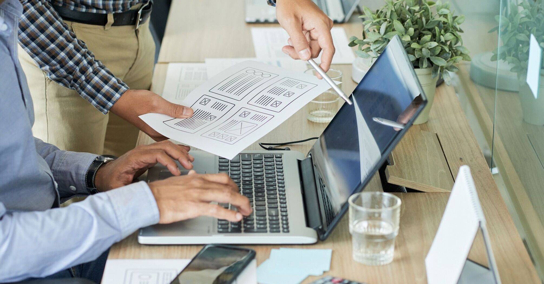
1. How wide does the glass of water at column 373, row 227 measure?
Close to 63 mm.
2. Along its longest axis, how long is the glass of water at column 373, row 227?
That's around 93 mm.
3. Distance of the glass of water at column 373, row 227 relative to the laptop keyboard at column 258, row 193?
My estimate is 192 mm.
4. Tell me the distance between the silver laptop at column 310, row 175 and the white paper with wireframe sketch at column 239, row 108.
Roughly 161 mm in a straight line.
